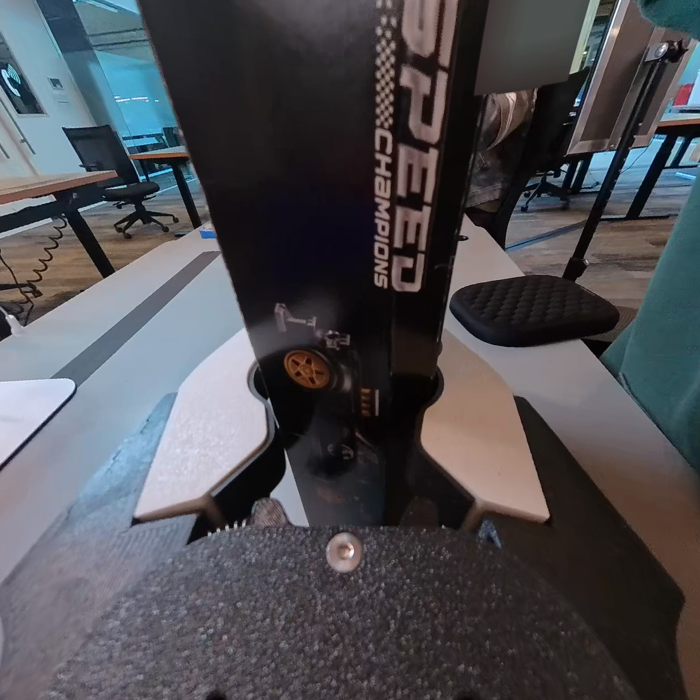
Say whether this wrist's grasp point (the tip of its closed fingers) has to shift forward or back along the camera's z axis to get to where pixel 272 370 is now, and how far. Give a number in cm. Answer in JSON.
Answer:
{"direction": "back", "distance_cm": 5.7}

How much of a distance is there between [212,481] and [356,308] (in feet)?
0.161

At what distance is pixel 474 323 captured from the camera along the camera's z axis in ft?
1.136

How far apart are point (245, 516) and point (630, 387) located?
1.143 feet

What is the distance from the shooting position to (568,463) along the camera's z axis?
0.069 m

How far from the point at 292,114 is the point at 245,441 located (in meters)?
0.067

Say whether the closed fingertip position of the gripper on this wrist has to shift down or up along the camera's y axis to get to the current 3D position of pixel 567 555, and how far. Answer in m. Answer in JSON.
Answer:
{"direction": "down", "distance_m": 0.047}

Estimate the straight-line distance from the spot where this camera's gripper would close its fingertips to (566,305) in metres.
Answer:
0.337

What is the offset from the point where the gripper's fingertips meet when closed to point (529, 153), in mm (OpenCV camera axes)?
(512, -551, 694)

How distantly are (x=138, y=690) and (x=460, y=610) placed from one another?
4.3 centimetres

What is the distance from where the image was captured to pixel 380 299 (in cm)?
6.3

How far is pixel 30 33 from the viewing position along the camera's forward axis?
3.825 m

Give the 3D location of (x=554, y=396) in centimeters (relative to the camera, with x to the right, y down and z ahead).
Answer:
(18.9, 4.3, 27.1)

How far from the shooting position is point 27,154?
12.533ft

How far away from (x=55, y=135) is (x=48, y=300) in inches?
152.24

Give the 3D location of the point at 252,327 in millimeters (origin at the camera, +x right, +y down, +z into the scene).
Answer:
(-26, -6, 79)

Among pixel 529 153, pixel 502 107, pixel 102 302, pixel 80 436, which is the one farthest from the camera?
pixel 529 153

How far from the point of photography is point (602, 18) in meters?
3.311

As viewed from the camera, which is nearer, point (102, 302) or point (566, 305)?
point (566, 305)

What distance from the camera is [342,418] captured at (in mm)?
88

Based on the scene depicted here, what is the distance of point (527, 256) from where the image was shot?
224.8 cm

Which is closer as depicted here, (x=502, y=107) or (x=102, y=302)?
(x=102, y=302)

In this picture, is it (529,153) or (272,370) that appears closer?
(272,370)

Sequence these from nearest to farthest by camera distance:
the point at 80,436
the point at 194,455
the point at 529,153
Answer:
the point at 194,455 → the point at 80,436 → the point at 529,153

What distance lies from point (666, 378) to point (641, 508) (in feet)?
0.364

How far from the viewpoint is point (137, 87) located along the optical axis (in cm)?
484.9

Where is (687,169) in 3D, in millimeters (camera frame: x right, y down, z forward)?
(4627, -2475, 4031)
